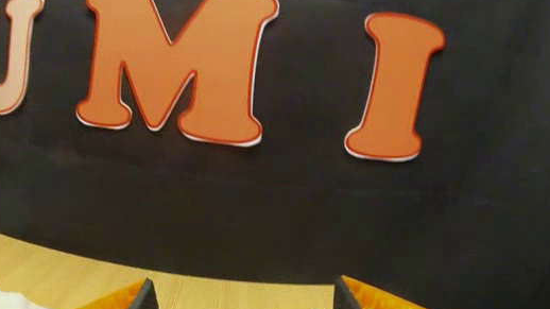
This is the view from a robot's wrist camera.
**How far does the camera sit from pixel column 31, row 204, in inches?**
23.3

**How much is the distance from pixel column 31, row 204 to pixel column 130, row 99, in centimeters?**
36.7

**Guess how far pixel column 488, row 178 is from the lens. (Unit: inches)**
23.4

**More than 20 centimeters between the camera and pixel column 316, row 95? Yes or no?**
yes

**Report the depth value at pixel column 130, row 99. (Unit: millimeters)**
539

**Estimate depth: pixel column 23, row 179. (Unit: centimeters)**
57.3

